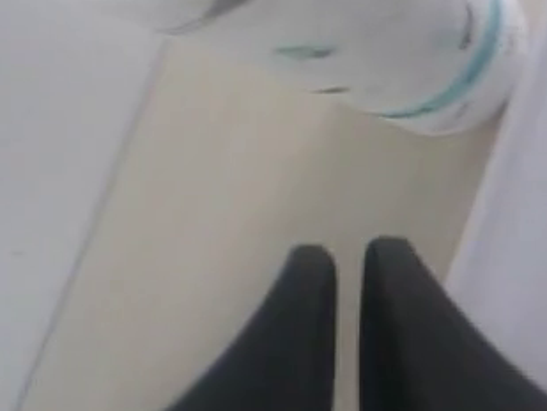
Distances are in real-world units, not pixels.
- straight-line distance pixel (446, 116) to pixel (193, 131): 164 millimeters
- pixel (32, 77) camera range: 421 millimeters
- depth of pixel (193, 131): 478 millimeters
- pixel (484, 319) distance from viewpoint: 390 millimeters
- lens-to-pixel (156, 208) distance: 485 millimeters
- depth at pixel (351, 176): 431 millimeters
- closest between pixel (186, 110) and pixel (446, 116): pixel (446, 116)
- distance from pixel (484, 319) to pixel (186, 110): 197 millimeters
